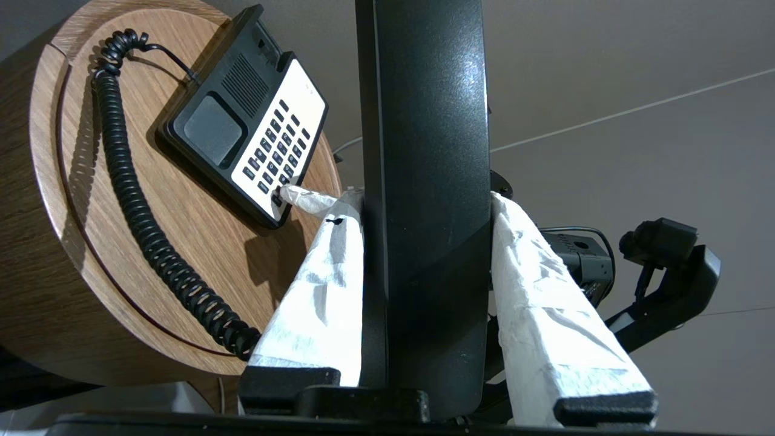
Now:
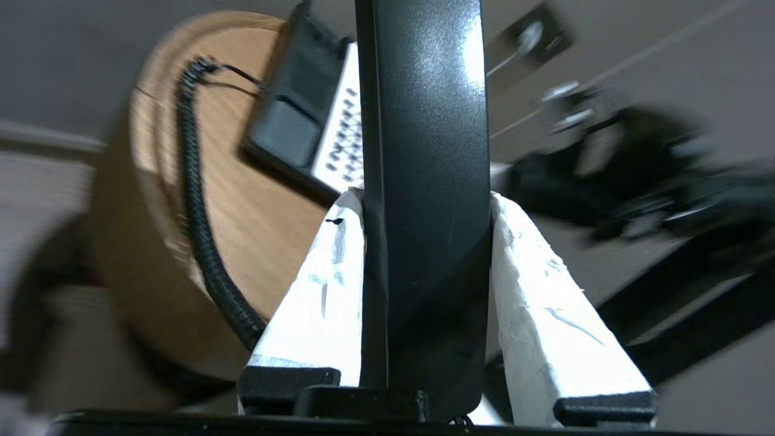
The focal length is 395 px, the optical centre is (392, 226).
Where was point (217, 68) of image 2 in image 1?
[147, 45]
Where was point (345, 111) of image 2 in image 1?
[275, 122]
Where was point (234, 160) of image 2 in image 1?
[146, 143]
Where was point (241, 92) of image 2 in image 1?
[170, 76]
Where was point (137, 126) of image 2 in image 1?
[39, 82]
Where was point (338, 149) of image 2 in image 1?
[261, 157]
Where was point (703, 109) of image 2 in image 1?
[577, 192]
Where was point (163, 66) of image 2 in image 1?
[85, 26]
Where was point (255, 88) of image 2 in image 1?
[186, 77]
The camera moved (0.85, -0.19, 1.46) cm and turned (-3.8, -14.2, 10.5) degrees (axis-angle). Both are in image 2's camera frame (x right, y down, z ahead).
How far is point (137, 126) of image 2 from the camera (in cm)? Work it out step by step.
Match in image 1: (39, 82)
Lens distortion: too large to triangulate
Estimated depth ≈ 29.7 cm
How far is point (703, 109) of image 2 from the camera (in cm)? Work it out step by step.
Match in image 1: (577, 192)
Lens distortion: small
Without the rotation = (577, 192) rotated by (3.8, 14.2, -10.5) degrees = (704, 108)
Shift in x = 704 - 703 = 1 px, too small to triangulate
Estimated depth ≈ 77.8 cm
